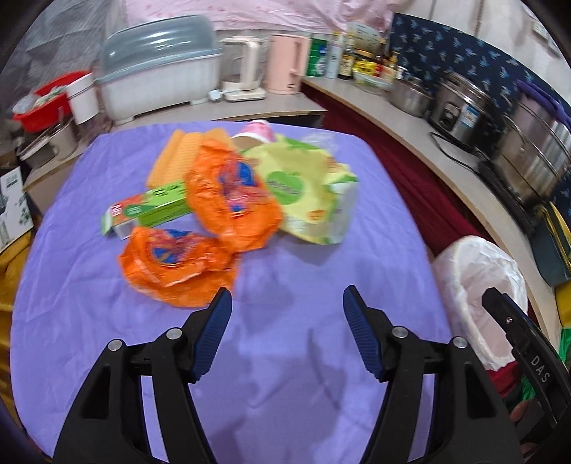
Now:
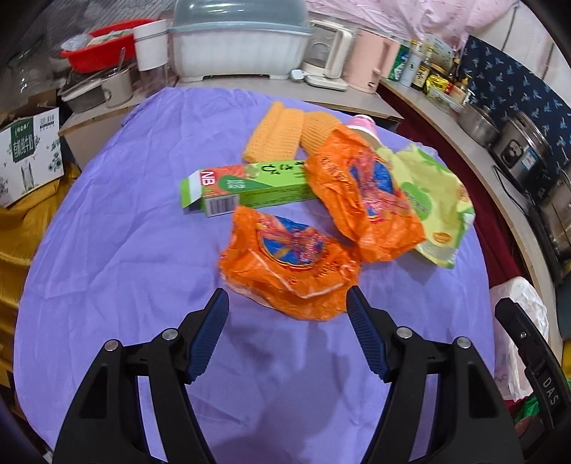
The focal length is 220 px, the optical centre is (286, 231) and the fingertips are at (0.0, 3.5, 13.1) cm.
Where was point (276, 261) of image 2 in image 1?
[156, 264]
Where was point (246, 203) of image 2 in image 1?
[145, 223]
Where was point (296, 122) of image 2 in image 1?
[194, 144]
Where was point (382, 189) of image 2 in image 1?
[246, 185]
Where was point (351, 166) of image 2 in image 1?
[219, 173]
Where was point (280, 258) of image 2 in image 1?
[162, 260]
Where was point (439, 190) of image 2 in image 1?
[310, 169]
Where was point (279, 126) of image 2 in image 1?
[178, 153]
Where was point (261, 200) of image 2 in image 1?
[157, 219]
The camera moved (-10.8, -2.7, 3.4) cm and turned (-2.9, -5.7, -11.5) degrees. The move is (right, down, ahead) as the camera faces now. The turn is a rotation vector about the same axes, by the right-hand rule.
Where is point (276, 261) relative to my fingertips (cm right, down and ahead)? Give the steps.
Same point in image 1: (156, 264)
Lens distortion: too large to triangulate
Depth by eye ≈ 17.8 cm
Right of the camera = (x - centre x) × depth / focal length = (276 - 286) × 17.8 / 220 = -0.8 cm
Down from the camera = (y - centre y) × depth / focal length = (261 - 231) × 17.8 / 220 = 2.4 cm
From the fingertips = (right, down, depth) - fingertips = (-0.8, 2.4, 17.8) - (0.0, 3.5, 13.1) = (-0.8, -1.1, 4.7) cm
Is that point where the fingertips would close? no
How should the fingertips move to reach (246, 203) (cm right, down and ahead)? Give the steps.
Same point in image 1: (145, 223)
Lens distortion: too large to triangulate
Depth by eye ≈ 22.1 cm
Right of the camera = (x - centre x) × depth / focal length = (246 - 286) × 22.1 / 220 = -4.0 cm
Down from the camera = (y - centre y) × depth / focal length = (203 - 231) × 22.1 / 220 = -2.8 cm
From the fingertips = (right, down, depth) - fingertips = (-4.0, -2.8, 22.1) - (0.0, 3.5, 13.1) = (-4.0, -6.3, 9.0) cm
Is that point where the fingertips would close? no
